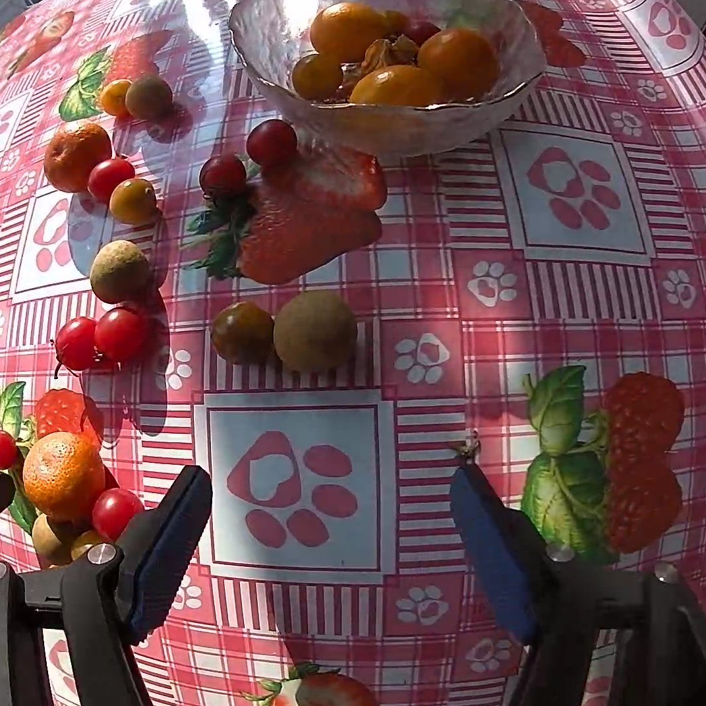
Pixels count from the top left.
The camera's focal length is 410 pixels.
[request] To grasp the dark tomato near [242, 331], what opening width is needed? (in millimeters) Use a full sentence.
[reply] To grasp the dark tomato near [242, 331], the gripper must open about 21 millimeters.
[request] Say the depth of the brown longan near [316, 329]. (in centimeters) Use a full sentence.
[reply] The camera is separated from the brown longan near [316, 329] by 12.7 centimeters.
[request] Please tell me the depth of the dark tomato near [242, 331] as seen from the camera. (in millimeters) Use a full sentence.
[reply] Relative to the camera, the dark tomato near [242, 331] sits at a depth of 134 millimeters.
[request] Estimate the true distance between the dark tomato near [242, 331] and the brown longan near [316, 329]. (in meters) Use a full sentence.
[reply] The straight-line distance between the dark tomato near [242, 331] and the brown longan near [316, 329] is 0.026 meters.
